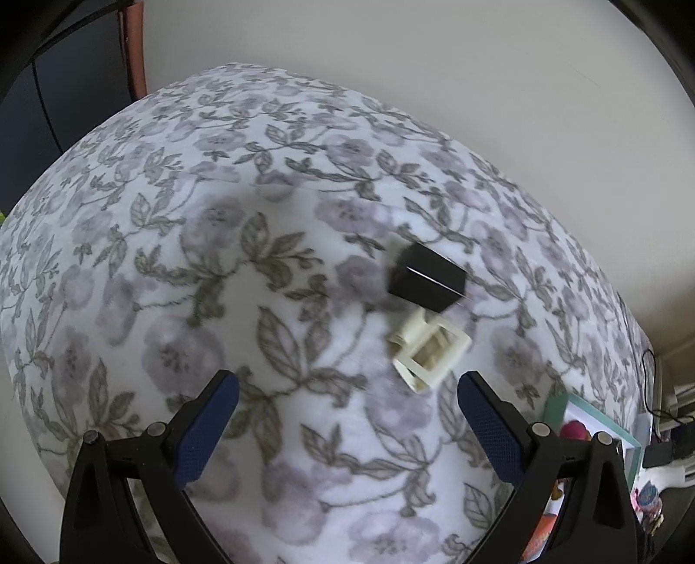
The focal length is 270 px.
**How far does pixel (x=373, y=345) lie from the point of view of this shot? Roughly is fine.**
195 mm

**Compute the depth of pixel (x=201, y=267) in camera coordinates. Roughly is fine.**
195 mm

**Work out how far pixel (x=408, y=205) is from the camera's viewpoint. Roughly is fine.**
266 mm

